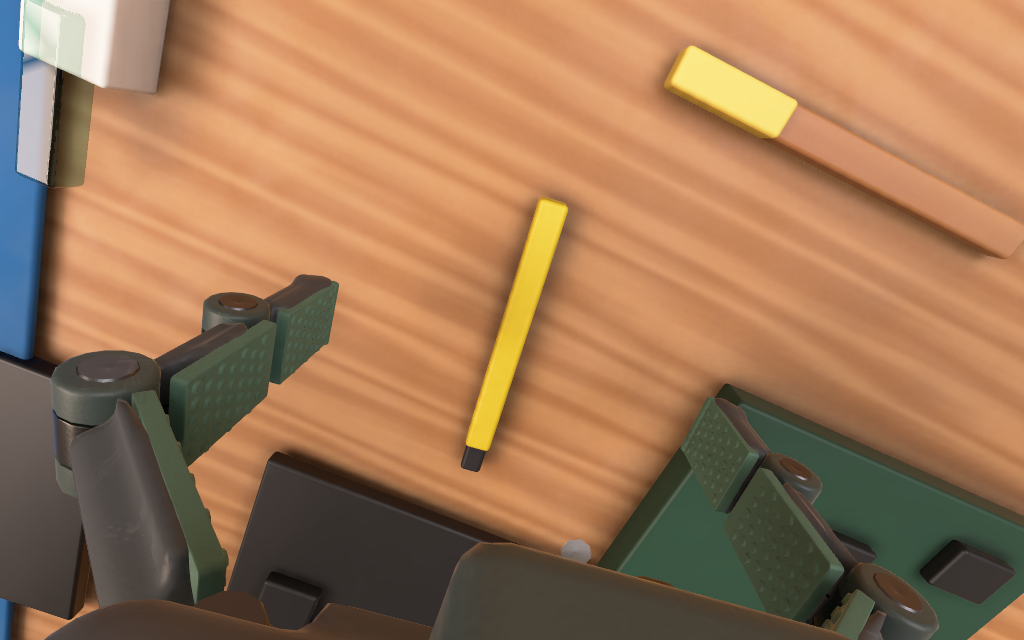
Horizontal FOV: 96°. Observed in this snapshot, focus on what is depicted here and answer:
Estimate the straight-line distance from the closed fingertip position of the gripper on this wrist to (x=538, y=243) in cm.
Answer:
5.1

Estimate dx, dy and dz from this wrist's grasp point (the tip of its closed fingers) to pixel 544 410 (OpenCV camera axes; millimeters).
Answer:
(13, 26, 55)

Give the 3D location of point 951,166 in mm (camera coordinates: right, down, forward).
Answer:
(170, -59, 180)

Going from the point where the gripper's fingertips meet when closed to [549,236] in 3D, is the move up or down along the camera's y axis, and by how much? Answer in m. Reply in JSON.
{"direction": "up", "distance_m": 0.051}

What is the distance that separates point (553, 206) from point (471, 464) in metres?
0.129

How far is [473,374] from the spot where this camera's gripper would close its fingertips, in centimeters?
5.4

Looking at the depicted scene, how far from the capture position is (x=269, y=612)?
25.5 cm

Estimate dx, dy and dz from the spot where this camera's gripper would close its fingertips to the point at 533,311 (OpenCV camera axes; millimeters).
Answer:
(7, -21, 25)

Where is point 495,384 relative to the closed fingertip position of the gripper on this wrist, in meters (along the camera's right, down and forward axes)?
(-0.010, 0.011, 0.037)

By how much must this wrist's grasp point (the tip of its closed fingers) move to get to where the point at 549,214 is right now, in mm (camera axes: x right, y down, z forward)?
(12, -59, 10)

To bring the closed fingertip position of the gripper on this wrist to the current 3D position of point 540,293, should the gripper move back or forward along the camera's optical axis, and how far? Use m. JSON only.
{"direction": "forward", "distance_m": 0.022}

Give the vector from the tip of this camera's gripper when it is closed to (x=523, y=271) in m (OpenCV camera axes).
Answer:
(0.002, -0.038, 0.018)

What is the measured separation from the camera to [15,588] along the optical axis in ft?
0.884

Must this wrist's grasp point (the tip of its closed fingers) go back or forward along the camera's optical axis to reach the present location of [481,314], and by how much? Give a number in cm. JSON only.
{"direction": "forward", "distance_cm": 3.9}

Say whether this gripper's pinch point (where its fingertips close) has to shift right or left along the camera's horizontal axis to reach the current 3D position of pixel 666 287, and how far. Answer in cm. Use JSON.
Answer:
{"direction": "right", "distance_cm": 6.4}

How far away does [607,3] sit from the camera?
0.166 meters

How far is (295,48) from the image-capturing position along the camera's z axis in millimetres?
176

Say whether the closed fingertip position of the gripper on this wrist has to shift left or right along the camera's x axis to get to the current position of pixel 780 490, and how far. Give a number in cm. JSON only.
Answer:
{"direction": "right", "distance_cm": 7.0}
